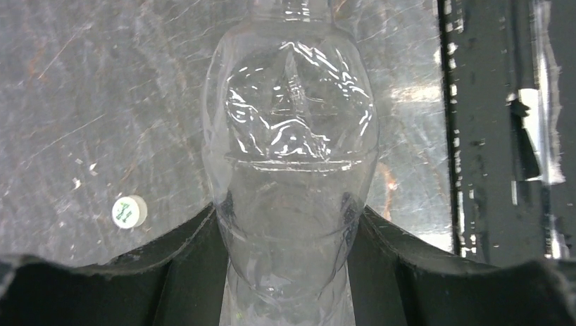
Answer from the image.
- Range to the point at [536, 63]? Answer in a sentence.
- The point at [536, 63] has a depth from the camera of 22.1 centimetres.
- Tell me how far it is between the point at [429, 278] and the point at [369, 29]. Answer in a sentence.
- As the crow flies, the point at [429, 278] to the point at [369, 29] is 23.8 centimetres.
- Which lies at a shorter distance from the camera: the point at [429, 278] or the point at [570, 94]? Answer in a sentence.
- Of the point at [570, 94] and the point at [429, 278], the one nearer the lens is the point at [429, 278].
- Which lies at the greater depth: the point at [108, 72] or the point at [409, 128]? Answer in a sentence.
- Between the point at [108, 72] and the point at [409, 128], the one lying at greater depth is the point at [108, 72].
